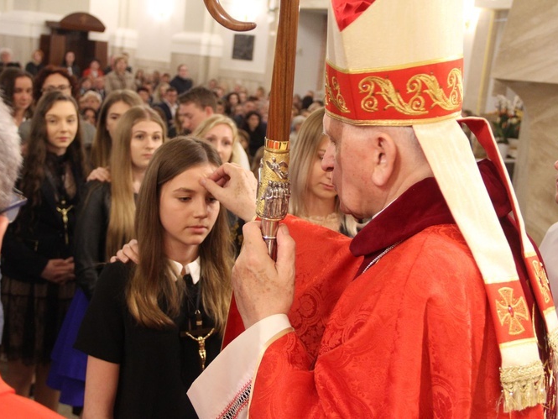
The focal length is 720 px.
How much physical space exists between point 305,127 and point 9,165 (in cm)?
248

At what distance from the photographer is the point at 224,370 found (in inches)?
72.1

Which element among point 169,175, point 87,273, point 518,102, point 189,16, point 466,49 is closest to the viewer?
point 169,175

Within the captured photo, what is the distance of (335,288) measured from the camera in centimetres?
197

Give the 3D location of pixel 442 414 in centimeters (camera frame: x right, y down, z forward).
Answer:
(34, 42, 147)

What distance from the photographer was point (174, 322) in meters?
2.43

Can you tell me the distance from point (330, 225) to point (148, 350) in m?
1.40

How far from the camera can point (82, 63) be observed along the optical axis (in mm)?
19027

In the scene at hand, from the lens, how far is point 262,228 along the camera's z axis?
71.8 inches

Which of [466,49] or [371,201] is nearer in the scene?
[371,201]

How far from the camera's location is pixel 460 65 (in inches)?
67.9

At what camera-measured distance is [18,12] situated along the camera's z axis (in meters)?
17.3

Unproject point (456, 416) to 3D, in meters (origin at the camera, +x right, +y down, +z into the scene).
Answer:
(0.36, 0.42, 1.46)

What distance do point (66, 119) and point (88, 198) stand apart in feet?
2.54

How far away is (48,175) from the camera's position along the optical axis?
159 inches

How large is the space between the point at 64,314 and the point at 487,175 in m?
2.97

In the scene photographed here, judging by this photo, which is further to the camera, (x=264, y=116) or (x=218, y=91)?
(x=218, y=91)

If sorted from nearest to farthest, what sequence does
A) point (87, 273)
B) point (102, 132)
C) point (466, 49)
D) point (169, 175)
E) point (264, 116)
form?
1. point (169, 175)
2. point (87, 273)
3. point (102, 132)
4. point (264, 116)
5. point (466, 49)

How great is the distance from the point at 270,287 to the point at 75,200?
259 cm

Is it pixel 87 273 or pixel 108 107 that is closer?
pixel 87 273

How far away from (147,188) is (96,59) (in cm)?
1727

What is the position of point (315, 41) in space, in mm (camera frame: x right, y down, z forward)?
(888, -4039, 17244)

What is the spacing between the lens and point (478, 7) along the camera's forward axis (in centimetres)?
1239
